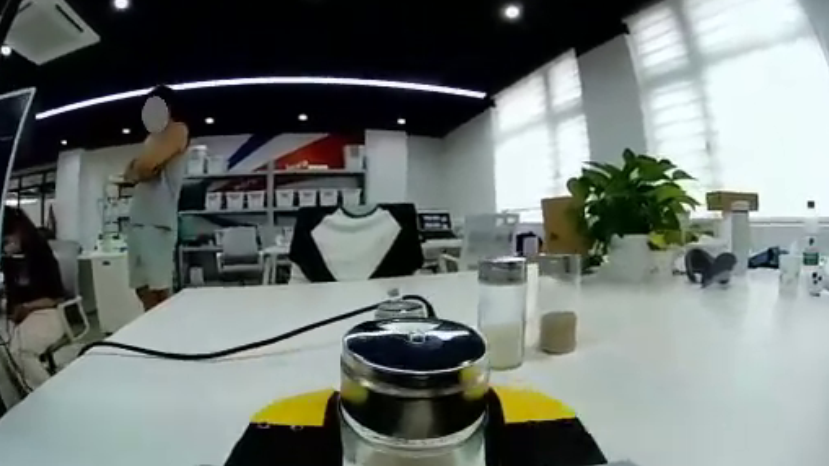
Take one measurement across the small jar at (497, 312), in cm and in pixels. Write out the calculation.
Actual size ≈ 5.1 cm
Edge pixels: (479, 312), (525, 312)
Size in pixels = 525 − 479 = 46 px
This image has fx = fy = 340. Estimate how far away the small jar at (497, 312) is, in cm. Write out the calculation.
Depth = focal length × actual size ÷ size in pixels = 340 × 5.1 ÷ 46 = 37.7 cm
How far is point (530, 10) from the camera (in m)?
2.643
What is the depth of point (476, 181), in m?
5.017
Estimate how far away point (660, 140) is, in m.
2.094
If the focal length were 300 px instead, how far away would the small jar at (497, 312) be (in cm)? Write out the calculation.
Depth = focal length × actual size ÷ size in pixels = 300 × 5.1 ÷ 46 = 33.3 cm
